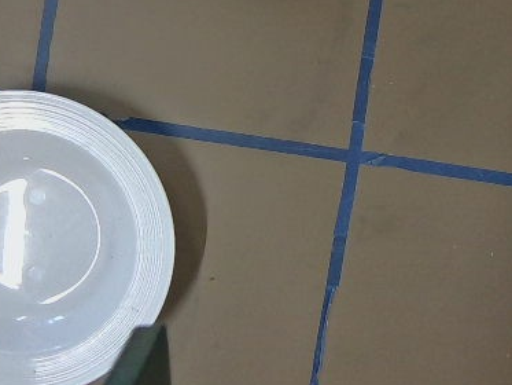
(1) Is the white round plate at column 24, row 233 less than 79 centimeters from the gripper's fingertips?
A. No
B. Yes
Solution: B
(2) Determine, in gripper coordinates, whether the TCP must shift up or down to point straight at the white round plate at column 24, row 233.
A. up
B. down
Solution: B
